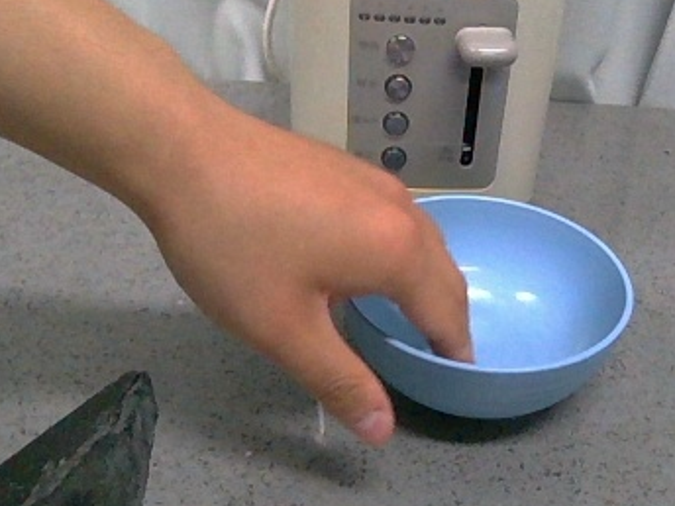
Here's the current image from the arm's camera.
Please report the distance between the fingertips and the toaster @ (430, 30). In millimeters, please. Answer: about 335 millimeters
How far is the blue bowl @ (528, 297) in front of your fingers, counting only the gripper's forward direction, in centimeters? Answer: about 27.6 centimeters
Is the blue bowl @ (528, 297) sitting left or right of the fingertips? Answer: right
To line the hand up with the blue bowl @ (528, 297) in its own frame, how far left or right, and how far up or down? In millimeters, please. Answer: 60 millimeters right, 164 millimeters down
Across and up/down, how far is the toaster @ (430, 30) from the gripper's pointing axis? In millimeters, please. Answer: 7 millimeters right, 35 millimeters down
